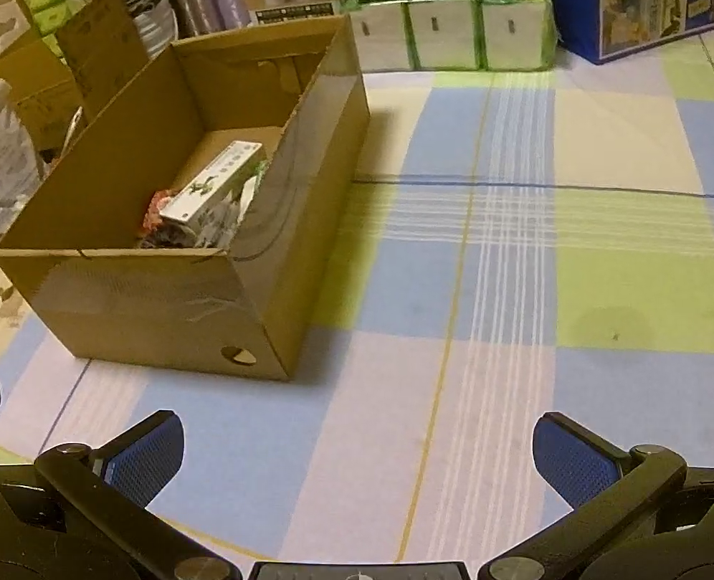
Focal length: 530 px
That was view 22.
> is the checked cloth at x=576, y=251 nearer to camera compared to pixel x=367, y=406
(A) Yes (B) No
B
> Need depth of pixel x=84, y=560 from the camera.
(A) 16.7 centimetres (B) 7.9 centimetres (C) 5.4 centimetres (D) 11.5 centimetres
C
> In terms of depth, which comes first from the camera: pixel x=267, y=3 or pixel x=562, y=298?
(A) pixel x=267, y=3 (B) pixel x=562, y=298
B
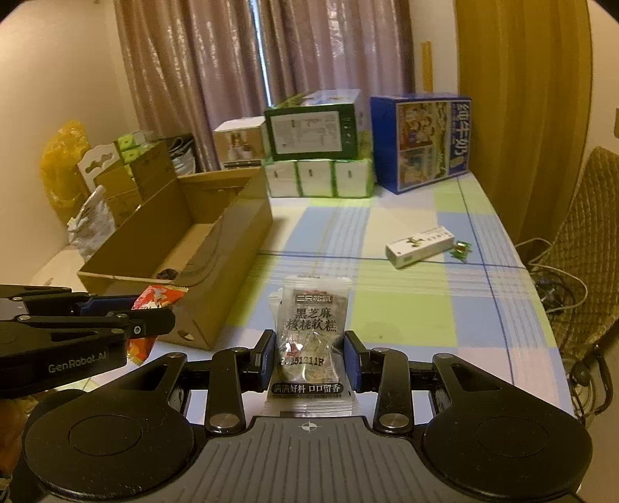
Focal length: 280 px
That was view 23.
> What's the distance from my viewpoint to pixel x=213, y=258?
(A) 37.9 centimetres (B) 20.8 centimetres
A
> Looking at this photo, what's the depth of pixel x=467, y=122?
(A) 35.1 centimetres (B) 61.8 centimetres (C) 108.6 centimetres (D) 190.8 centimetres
B
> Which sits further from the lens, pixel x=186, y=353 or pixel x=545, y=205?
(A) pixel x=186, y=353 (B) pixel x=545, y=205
B
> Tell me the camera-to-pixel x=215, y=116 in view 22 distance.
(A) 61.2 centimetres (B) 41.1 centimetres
A
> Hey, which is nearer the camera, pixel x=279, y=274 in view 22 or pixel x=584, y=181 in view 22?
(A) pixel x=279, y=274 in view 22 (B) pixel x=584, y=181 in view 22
A
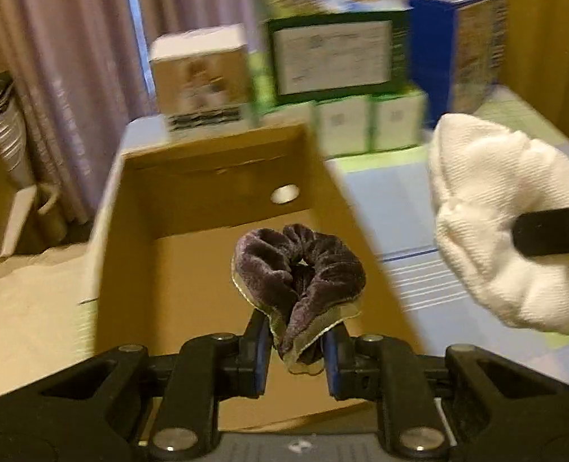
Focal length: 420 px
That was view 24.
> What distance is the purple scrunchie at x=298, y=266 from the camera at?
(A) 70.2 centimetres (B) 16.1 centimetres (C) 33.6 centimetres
B
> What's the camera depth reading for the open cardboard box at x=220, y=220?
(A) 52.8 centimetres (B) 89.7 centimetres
A
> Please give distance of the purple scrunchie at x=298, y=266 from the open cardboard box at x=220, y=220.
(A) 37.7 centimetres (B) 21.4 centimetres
A
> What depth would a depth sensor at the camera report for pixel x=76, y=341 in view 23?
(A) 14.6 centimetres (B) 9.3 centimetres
B
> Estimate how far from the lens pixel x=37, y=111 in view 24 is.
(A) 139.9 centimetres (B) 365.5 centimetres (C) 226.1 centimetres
A
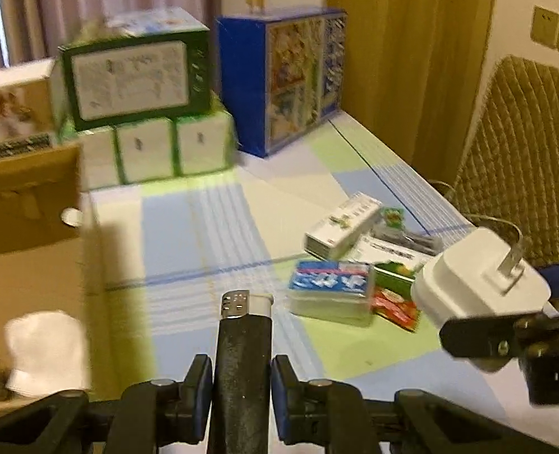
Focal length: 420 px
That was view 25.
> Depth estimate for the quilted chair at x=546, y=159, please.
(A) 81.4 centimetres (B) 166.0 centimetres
A
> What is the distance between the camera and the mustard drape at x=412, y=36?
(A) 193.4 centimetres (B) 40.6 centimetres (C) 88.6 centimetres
C
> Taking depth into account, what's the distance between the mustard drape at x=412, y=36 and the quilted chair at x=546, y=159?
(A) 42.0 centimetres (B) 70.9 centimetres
A
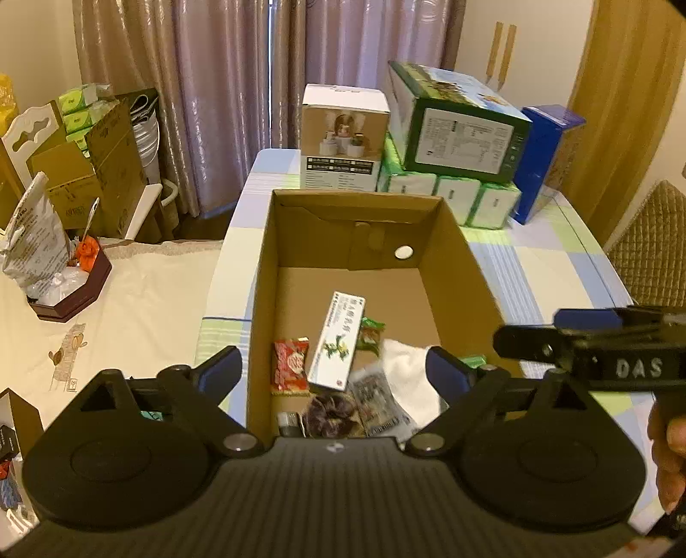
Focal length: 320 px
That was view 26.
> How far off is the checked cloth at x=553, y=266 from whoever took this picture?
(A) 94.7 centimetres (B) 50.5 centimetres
B
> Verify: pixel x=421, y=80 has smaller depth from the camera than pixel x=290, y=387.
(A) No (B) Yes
A
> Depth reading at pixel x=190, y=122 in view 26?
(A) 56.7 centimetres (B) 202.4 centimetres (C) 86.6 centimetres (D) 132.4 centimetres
D
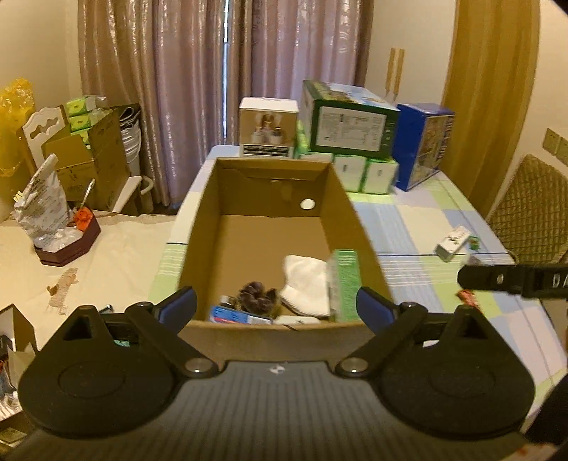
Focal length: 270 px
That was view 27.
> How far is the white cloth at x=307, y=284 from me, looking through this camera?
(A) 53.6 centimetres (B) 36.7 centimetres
B
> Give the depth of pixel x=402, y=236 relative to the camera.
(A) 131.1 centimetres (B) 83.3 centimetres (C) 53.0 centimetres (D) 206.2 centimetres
C
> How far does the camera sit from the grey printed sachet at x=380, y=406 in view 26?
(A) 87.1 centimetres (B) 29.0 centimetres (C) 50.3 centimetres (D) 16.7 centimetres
B
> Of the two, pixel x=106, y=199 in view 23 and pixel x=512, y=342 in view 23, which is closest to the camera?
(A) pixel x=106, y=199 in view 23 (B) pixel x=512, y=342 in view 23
B
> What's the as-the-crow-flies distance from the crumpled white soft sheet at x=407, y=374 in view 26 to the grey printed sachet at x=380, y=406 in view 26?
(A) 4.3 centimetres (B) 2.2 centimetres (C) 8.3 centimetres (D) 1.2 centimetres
A
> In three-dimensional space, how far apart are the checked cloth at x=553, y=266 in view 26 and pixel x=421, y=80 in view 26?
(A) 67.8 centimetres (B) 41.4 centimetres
B
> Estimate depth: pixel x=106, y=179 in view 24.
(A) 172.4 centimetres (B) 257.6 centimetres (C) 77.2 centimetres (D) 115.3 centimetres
A
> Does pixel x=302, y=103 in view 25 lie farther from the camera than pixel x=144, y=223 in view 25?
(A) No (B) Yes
B
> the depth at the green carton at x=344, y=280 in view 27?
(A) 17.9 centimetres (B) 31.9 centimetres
B
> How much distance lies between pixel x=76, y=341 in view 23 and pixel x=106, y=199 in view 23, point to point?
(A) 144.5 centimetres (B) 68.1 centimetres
A
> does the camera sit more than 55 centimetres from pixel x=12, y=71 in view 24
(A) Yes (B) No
A
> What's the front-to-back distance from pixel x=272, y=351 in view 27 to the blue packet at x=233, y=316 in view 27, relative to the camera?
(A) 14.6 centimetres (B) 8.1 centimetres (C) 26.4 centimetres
B
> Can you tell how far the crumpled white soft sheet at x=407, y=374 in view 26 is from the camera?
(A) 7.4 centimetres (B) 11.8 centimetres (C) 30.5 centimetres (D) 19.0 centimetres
C
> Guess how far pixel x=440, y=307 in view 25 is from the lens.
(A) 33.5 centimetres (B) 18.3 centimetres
B
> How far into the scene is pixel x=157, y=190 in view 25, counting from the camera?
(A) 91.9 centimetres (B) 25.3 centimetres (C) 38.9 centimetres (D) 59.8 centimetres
D
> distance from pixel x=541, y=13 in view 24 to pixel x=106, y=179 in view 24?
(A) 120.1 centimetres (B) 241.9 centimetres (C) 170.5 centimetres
C
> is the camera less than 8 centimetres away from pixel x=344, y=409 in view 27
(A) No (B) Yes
B
